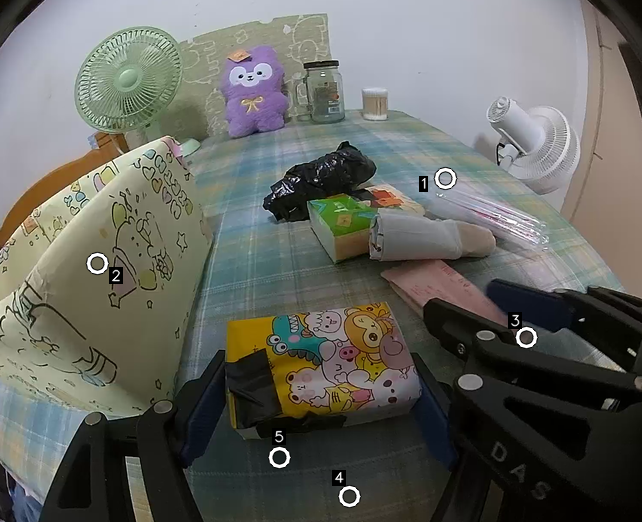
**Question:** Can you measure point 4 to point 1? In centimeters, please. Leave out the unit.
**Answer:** 29.7

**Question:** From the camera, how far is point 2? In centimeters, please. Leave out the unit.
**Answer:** 7.3

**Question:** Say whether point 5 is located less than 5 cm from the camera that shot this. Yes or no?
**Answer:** no

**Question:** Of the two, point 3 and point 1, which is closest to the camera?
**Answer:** point 3

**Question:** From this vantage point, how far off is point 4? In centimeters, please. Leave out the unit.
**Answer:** 7.4

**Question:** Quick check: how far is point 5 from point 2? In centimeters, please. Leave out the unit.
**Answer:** 10.8

